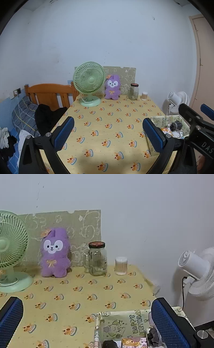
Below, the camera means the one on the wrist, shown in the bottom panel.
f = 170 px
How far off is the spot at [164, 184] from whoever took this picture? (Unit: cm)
76.0 centimeters

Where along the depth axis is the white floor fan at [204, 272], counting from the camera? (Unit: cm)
74.3 centimeters

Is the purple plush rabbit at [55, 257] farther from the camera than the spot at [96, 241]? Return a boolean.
false

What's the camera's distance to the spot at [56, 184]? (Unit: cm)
69.1 centimeters

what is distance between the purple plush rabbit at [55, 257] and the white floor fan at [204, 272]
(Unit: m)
0.723 meters

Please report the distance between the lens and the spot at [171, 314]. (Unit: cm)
9.2 centimeters

